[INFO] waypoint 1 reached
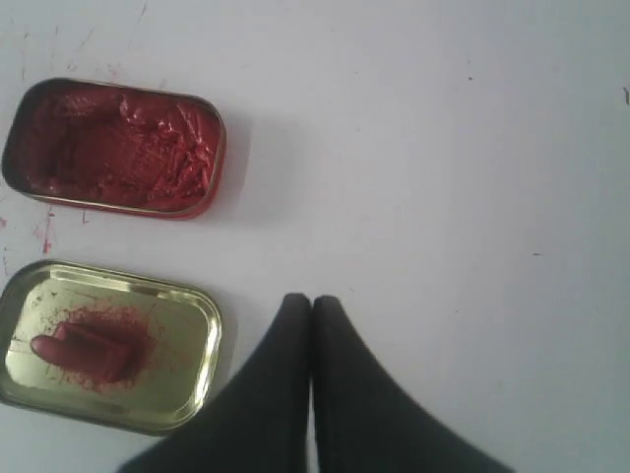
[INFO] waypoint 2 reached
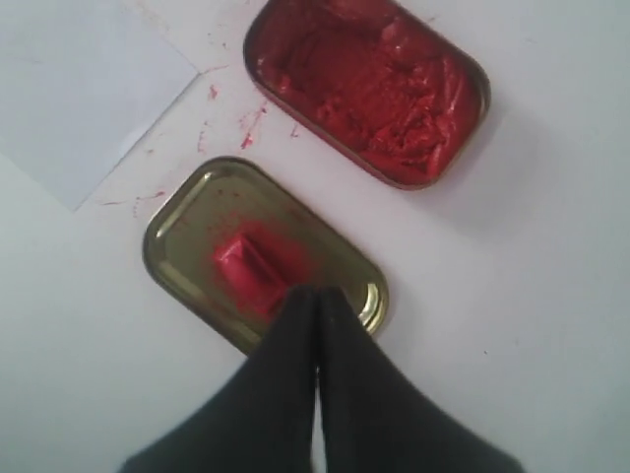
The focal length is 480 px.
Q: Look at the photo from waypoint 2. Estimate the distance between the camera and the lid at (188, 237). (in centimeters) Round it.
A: around 27 cm
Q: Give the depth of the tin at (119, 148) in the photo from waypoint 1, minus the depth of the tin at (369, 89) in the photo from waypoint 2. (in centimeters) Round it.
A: 4 cm
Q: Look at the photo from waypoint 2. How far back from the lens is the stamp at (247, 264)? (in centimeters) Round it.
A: around 25 cm
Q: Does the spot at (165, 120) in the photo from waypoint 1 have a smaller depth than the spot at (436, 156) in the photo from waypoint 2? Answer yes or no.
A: no
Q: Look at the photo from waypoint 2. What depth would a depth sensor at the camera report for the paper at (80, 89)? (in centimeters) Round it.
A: around 27 cm
